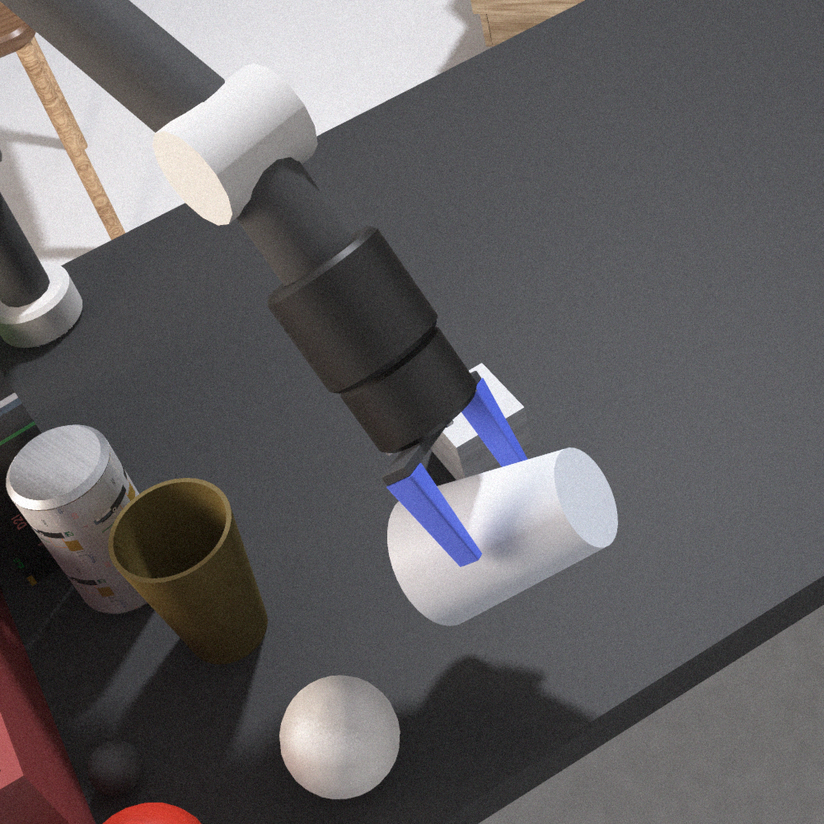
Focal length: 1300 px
(1) please estimate depth for the cup near (x=202, y=593)
Report lengths in inches. No need to be exact. Return JSON.
Solution: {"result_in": 29}
(2) please estimate depth for the ball near (x=339, y=737)
Report lengths in inches. No need to be exact. Return JSON.
Solution: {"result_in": 27}
(3) please estimate depth for the spot at pixel (x=593, y=299)
Report lengths in inches. No need to be exact. Return JSON.
Solution: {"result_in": 37}
(4) please estimate depth for the can near (x=77, y=509)
Report lengths in inches. No need to be exact. Return JSON.
Solution: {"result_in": 30}
(5) please estimate depth for the spot at pixel (x=73, y=350)
Report lengths in inches. No need to be exact. Return JSON.
Solution: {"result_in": 41}
(6) please estimate depth for the spot at pixel (x=458, y=404)
Report lengths in inches. No need to be exact. Return JSON.
Solution: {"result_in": 25}
(7) From the viewpoint of this shot, is the spot at pixel (x=536, y=547) under 60 inches away? Return JSON.
Solution: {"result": true}
(8) Could you estimate how far the spot at pixel (x=225, y=501) is from the camera in inches? No need to be exact. Return JSON.
Solution: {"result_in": 30}
